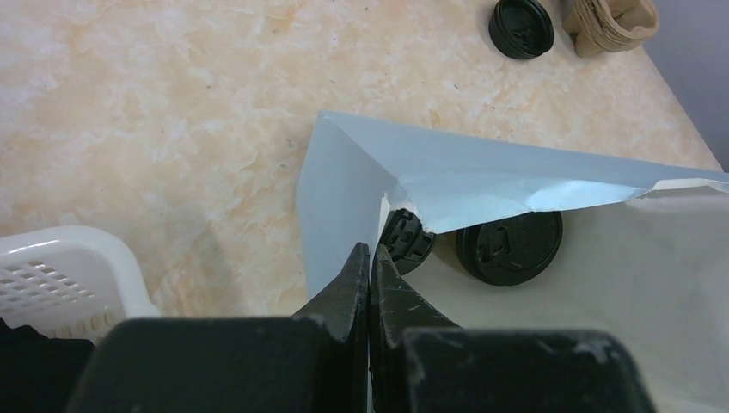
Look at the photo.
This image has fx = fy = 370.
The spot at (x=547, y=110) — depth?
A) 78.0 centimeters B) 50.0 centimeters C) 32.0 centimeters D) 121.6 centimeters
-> B)
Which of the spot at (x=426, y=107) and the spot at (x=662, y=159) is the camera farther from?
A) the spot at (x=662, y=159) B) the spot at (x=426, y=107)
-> A)
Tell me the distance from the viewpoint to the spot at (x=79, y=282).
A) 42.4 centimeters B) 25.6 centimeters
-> B)
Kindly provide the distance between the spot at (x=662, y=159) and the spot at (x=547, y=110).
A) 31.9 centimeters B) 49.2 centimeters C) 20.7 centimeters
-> C)
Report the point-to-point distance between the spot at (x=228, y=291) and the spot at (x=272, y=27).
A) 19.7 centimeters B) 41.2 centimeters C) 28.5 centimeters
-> C)
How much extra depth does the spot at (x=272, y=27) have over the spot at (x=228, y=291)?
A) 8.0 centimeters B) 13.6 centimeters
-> A)
